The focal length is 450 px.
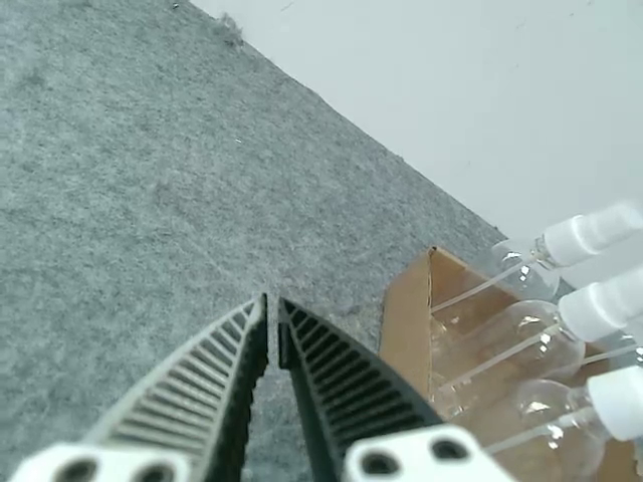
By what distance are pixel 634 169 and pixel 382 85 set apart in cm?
27.6

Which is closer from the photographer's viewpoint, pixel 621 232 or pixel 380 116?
pixel 621 232

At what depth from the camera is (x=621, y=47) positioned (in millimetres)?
415

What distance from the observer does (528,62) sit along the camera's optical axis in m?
0.45

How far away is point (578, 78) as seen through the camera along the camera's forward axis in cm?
44.0

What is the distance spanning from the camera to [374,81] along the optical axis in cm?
51.1

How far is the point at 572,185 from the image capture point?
501 millimetres

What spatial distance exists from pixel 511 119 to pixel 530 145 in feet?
0.12

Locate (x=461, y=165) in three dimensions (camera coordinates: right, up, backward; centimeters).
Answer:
(16.6, 9.3, -53.2)

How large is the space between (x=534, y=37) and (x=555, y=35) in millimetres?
17

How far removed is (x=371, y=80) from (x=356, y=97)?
0.03 meters

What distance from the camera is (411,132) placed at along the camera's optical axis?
1.735ft

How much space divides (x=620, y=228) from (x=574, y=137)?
0.975 feet

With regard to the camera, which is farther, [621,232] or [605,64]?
[605,64]

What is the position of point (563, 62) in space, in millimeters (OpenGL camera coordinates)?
(235, 175, -438)

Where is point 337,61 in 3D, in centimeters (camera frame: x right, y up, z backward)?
(2.0, 20.5, -50.9)

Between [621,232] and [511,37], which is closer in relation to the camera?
[621,232]

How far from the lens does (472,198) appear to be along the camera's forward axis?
1.799 feet

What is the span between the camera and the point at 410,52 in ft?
1.57

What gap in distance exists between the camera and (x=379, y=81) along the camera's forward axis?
0.51 m

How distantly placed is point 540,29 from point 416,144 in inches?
6.47
